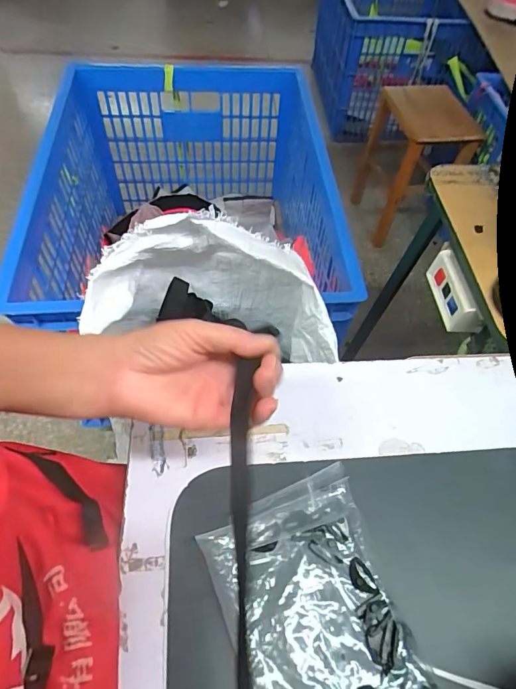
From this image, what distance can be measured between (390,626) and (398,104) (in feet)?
4.846

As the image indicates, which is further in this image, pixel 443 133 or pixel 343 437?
pixel 443 133

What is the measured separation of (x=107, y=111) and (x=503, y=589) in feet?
4.218

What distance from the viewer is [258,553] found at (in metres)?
0.366

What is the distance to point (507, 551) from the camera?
1.273ft

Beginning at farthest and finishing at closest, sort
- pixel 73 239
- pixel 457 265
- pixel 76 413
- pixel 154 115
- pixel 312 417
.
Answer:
pixel 154 115
pixel 73 239
pixel 457 265
pixel 312 417
pixel 76 413

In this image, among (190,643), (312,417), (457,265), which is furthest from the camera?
(457,265)

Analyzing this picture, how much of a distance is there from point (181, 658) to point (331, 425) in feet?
0.759

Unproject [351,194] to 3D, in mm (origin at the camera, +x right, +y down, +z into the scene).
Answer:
(363, -585, 1686)

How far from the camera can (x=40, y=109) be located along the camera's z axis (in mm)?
1929

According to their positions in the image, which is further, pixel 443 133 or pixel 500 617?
pixel 443 133

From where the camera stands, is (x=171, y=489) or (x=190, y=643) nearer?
(x=190, y=643)

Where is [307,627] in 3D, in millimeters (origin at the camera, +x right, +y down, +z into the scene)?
(39, 221, 339)

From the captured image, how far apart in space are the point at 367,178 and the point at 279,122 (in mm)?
484

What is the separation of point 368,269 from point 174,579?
1.364 metres

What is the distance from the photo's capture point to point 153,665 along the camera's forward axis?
32.2 centimetres

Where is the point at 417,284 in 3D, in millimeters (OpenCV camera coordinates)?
(536, -202, 1454)

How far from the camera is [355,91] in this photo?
6.217 ft

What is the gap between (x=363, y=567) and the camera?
36.3 centimetres

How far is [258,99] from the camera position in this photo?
1.196 meters

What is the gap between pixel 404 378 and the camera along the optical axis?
470 mm

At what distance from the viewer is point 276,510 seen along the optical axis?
0.374m

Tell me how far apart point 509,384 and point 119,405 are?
0.415m
